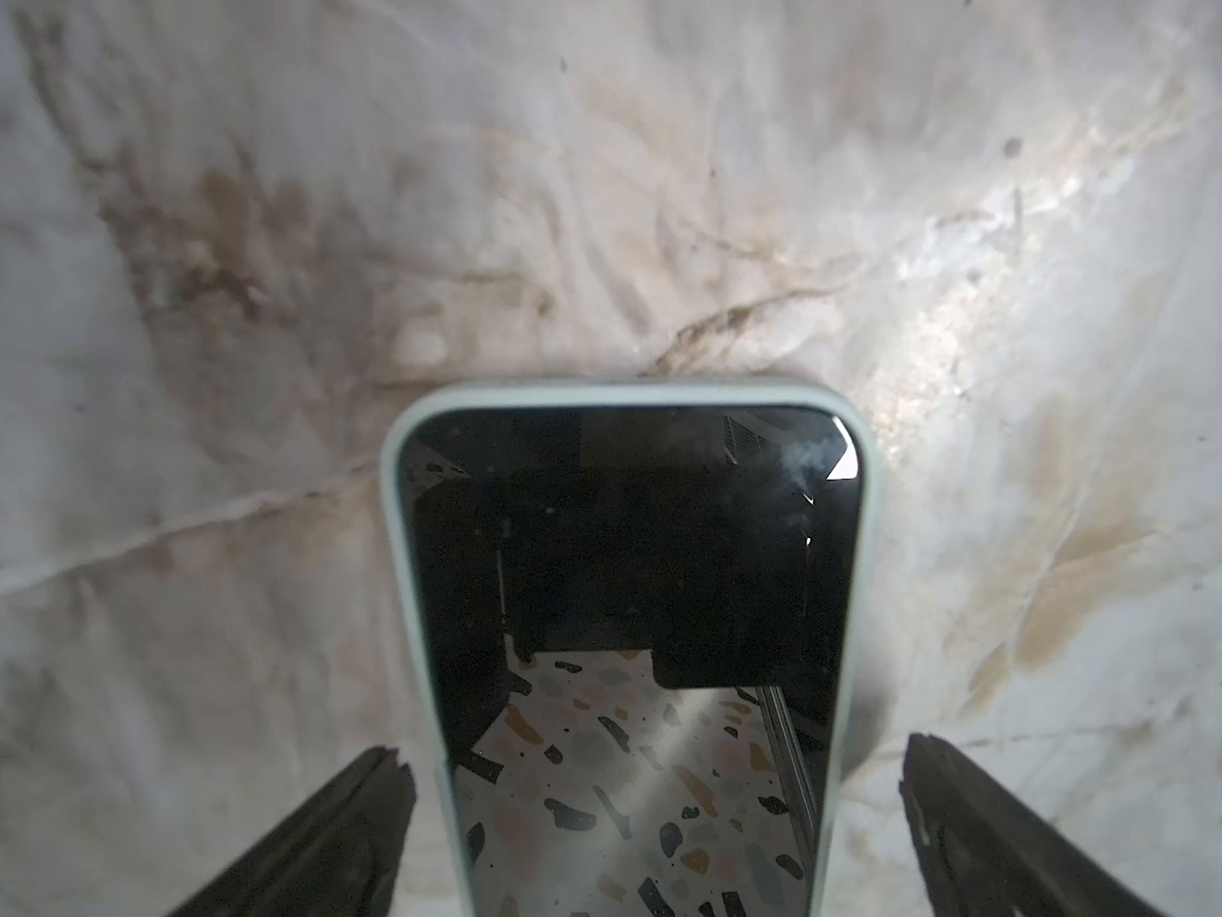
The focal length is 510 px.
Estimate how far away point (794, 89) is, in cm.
6.7
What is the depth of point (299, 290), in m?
0.075
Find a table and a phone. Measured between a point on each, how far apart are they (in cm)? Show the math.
Table: pixel (250, 237), depth ≈ 7.3 cm
Phone: pixel (631, 556), depth ≈ 8.4 cm
Offset in the image plane ≈ 6.9 cm
Depth offset = 8.4 − 7.3 = 1.1 cm
Straight-line distance = √(offset in the image plane² + depth offset²) = √(6.9² + 1.1²) = 7.0 cm
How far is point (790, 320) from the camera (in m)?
0.077
